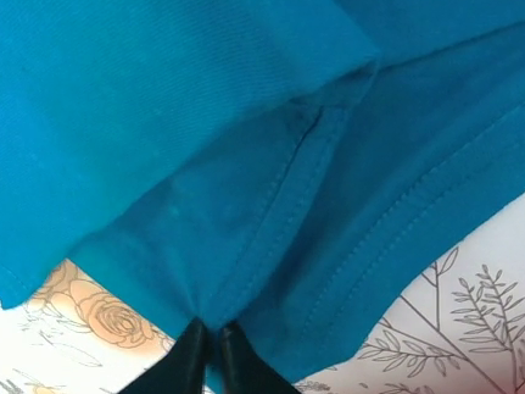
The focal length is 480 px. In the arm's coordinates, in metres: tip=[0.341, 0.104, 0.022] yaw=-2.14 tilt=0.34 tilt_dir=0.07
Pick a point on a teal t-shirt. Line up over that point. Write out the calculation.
Teal t-shirt: pixel (253, 146)
Going straight down, the gripper lands at: (212, 326)
Offset right in the image: about 0.010 m
Offset up in the image: about 0.055 m
Image right, in the arm's axes = (cos(yaw), sin(yaw)) = (cos(-2.14), sin(-2.14)) = (-0.539, -0.842)
Image up, in the arm's axes = (-sin(yaw), cos(yaw)) = (0.842, -0.539)
Move = offset right * image right + offset up * image up = 0.010 * (-0.539, -0.842) + 0.055 * (0.842, -0.539) = (0.041, -0.038) m
New position = tip + move = (0.341, 0.104) + (0.041, -0.038) = (0.382, 0.066) m
Length of the move = sqrt(0.041^2 + (-0.038)^2) = 0.056 m
Lined up before the move (within 0.02 m)? 0.056 >= 0.02, so no
